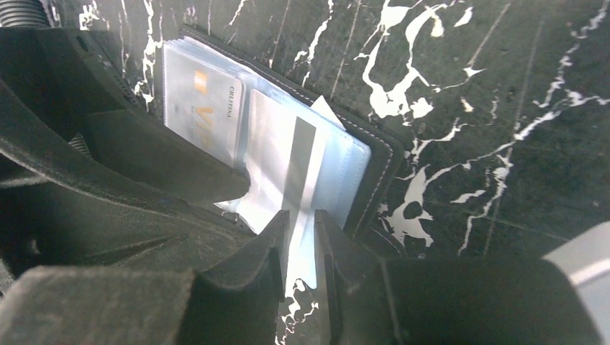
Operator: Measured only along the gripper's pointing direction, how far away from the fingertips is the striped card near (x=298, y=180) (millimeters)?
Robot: 17
